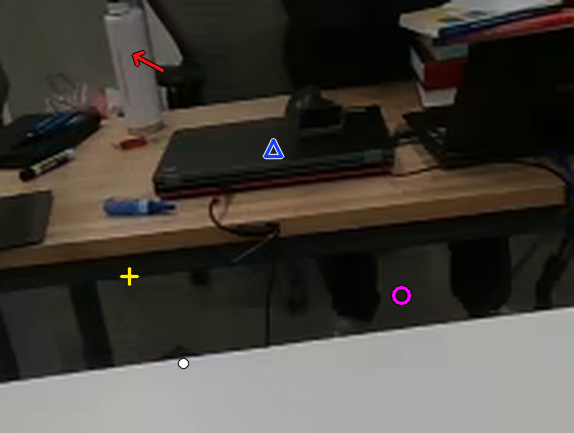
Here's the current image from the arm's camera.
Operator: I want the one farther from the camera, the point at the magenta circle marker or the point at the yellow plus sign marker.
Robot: The point at the magenta circle marker
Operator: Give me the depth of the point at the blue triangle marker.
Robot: 1.28m
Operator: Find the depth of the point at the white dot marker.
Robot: 0.65m
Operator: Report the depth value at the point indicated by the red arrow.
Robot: 1.45m
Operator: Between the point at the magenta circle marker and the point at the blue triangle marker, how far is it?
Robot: 1.03m
